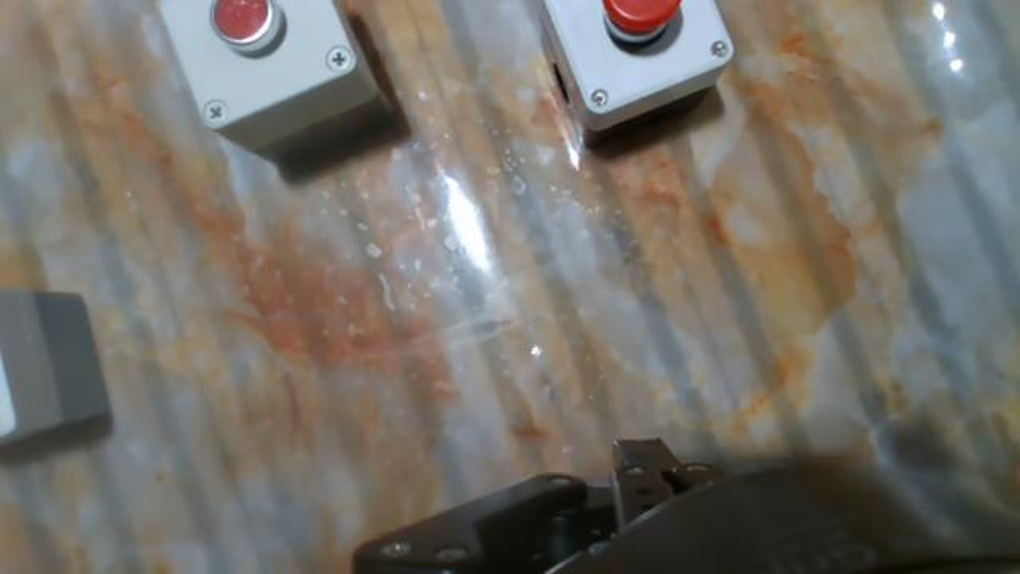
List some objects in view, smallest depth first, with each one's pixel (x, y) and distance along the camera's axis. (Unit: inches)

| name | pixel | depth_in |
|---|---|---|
| white push button box | [262, 74] | 12.7 |
| white push button box | [615, 62] | 13.1 |
| gray plastic box | [51, 377] | 14.3 |

